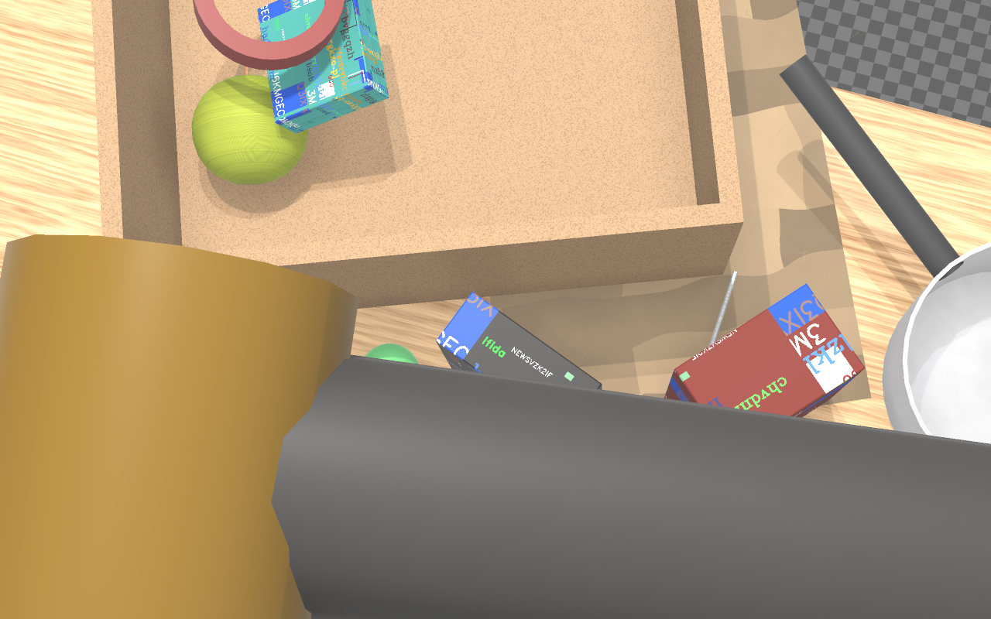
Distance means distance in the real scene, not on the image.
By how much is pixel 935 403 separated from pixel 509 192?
0.335m

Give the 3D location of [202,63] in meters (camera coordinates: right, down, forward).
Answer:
(-0.217, -0.182, 1.279)

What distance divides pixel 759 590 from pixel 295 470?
5.31 inches

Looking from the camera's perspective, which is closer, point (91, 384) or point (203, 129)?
point (91, 384)

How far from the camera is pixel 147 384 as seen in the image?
1.459ft

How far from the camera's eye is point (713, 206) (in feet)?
3.510

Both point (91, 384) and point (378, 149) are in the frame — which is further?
point (378, 149)

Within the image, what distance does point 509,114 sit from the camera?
49.60 inches

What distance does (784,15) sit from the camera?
126.5 cm

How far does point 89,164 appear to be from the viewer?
1.275 m

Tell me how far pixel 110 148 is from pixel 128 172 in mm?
26

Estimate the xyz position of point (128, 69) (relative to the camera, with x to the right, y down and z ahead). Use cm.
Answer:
(-24.2, -15.9, 114.1)

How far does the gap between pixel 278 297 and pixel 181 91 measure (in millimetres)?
848

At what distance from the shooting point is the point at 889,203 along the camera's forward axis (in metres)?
1.133

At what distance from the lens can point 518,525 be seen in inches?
18.54

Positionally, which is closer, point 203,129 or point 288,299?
point 288,299

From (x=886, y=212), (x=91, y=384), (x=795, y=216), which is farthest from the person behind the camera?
(x=795, y=216)

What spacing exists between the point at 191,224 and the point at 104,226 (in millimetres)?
172

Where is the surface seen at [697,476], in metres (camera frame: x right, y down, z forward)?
(0.057, 0.047, 0.486)

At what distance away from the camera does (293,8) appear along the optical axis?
1.188 meters

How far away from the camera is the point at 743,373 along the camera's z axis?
105.7 centimetres

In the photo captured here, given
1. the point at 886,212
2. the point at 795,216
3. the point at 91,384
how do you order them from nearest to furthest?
1. the point at 91,384
2. the point at 886,212
3. the point at 795,216

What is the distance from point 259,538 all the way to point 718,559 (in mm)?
127
